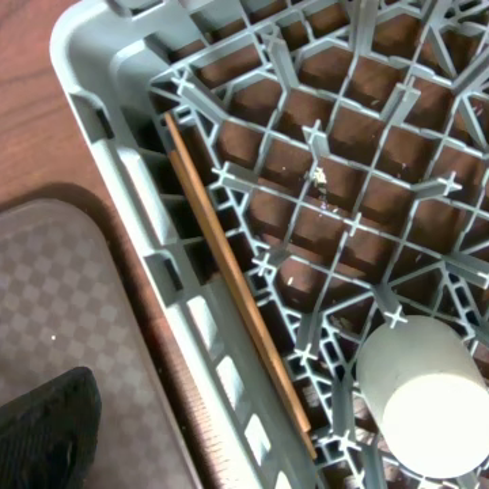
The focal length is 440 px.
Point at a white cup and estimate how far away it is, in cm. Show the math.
Pixel: (419, 378)
Edge pixels: (377, 423), (479, 372)
Span in the image = √((479 - 377)² + (423 - 372)²) = 114 px
Actual span ≈ 6.0 cm
Depth = focal length × actual span / span in the image = 440 × 6.0 / 114 = 23.2 cm
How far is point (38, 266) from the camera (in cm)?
34.0
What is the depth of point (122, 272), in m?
0.339
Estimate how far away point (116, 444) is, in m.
0.344
